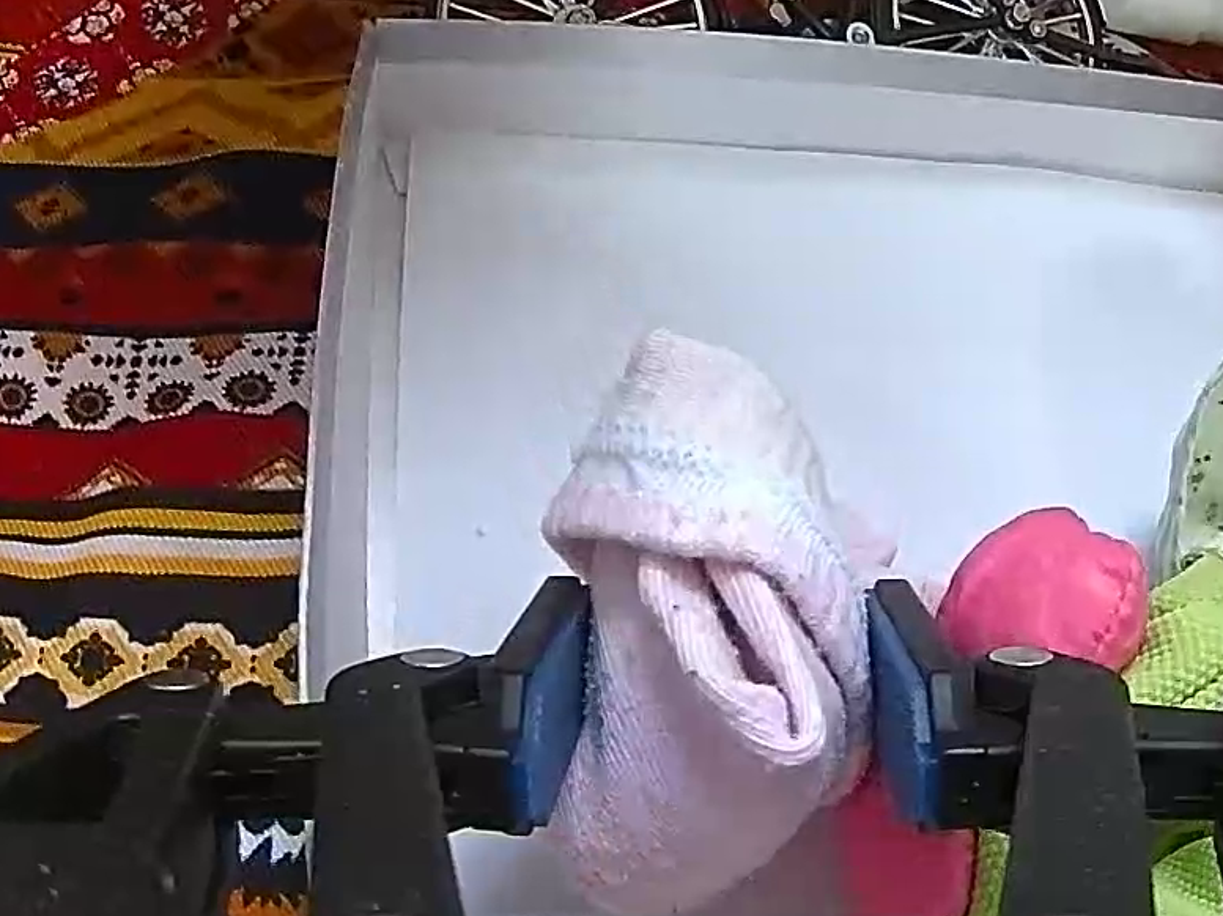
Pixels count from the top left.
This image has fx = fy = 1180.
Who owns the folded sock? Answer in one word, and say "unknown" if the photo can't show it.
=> Unknown
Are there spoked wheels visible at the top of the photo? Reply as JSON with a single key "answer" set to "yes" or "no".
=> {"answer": "yes"}
What is the real-world size of the pink sock at [701, 587] at its longest? Use a full sentence.
=> The maximum extent of the pink sock at [701, 587] is roughly 7.0 cm.
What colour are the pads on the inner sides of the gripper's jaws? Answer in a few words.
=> Dark blue
